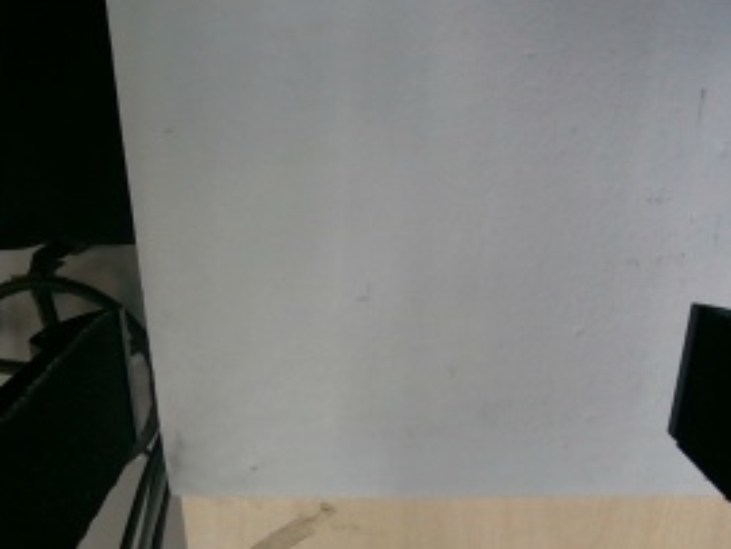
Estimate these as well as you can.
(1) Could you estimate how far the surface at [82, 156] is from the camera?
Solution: About 0.337 m
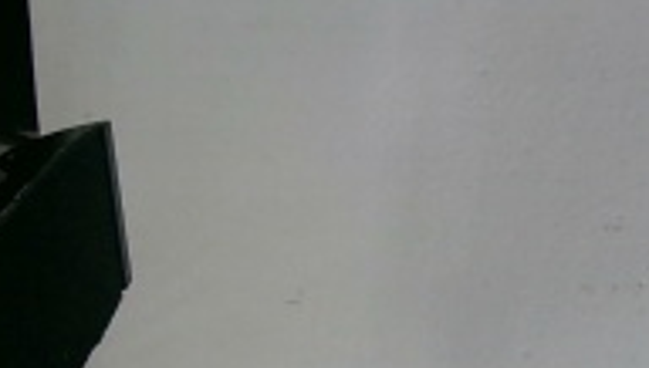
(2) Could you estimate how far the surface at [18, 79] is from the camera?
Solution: About 0.382 m
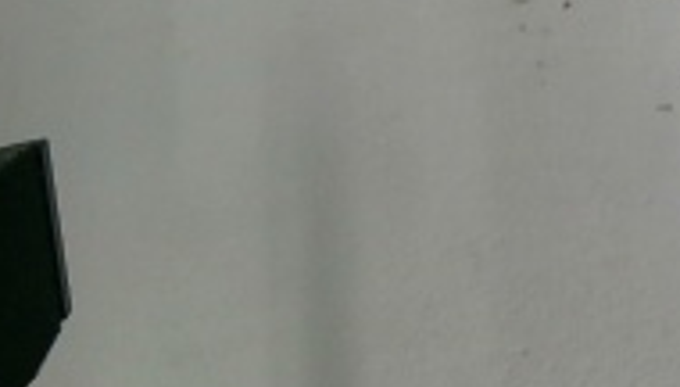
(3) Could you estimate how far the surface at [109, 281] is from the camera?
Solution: About 0.232 m
